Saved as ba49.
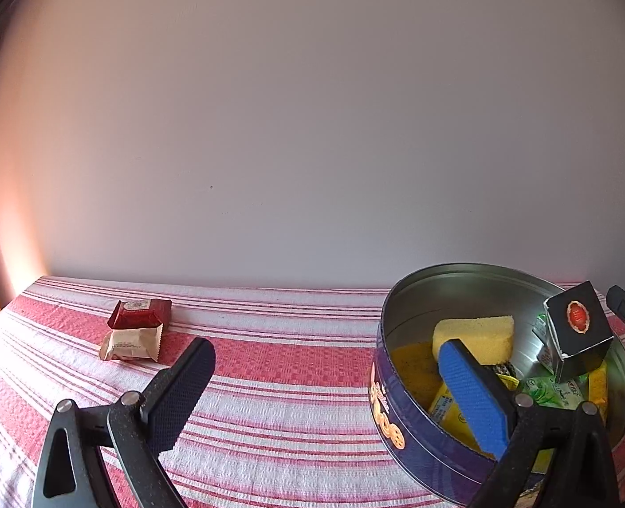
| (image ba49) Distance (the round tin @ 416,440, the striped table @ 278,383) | 0.132 metres |
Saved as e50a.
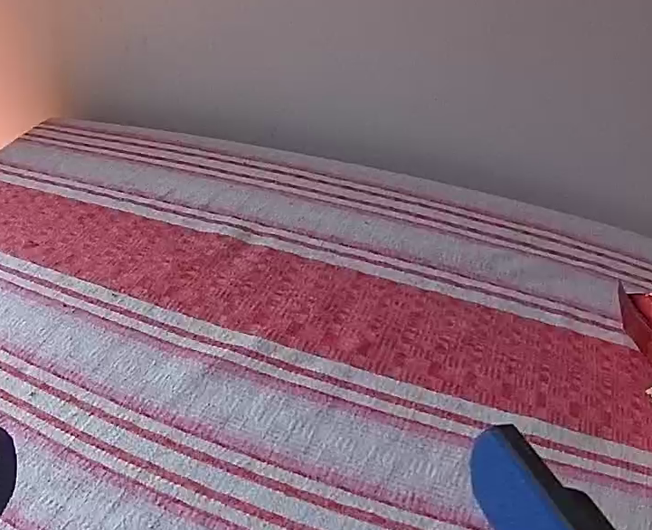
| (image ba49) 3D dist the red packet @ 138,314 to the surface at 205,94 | 0.271 metres |
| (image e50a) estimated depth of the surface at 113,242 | 0.245 metres |
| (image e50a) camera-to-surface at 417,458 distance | 0.169 metres |
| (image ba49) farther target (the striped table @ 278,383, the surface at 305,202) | the surface at 305,202 |
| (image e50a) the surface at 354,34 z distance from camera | 0.286 metres |
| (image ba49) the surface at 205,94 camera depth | 0.278 metres |
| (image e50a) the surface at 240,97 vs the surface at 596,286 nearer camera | the surface at 596,286 |
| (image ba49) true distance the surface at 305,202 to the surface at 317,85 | 0.143 metres |
